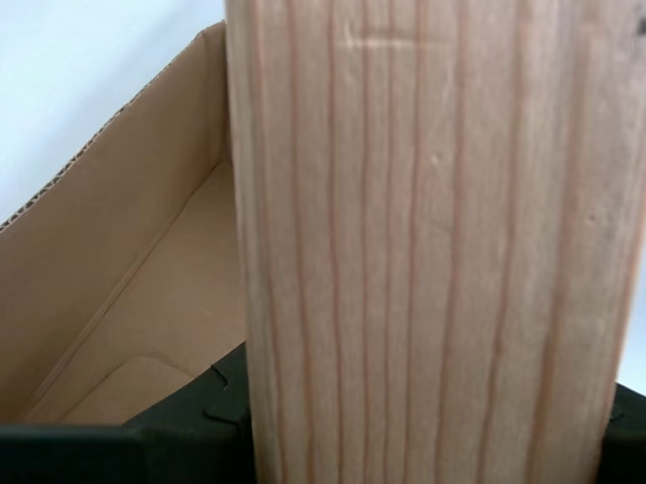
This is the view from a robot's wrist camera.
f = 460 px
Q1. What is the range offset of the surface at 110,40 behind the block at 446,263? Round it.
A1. 29 cm

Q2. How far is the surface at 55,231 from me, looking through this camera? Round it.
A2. 18 cm

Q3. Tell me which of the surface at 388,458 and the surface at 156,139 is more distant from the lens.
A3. the surface at 156,139

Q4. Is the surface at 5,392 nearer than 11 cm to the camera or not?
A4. no

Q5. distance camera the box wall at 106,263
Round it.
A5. 23 cm

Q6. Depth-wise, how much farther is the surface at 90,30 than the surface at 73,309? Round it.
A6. 13 cm

